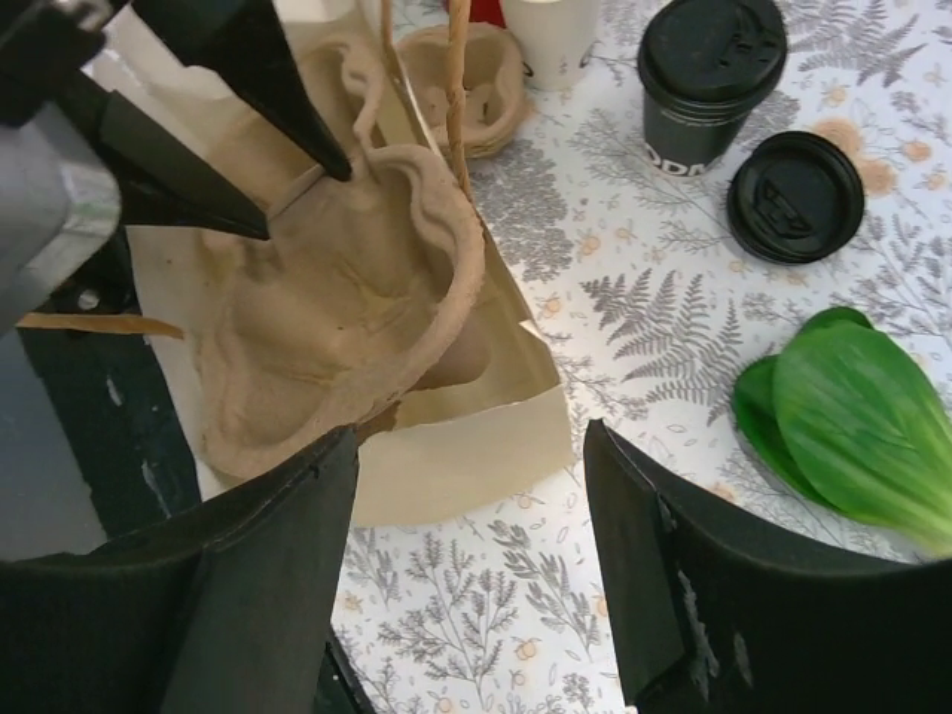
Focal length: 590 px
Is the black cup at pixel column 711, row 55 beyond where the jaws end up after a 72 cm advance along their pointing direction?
No.
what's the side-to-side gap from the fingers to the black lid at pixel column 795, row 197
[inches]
Roughly 9.0 in to the right for the black lid at pixel column 795, row 197.
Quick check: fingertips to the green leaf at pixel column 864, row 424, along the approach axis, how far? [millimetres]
It's 109 mm.
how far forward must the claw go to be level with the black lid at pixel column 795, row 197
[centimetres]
Approximately 28.0 cm.
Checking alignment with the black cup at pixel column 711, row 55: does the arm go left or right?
Going by the photo, right.
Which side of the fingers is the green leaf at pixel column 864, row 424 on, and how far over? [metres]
0.227 m to the right, more or less.
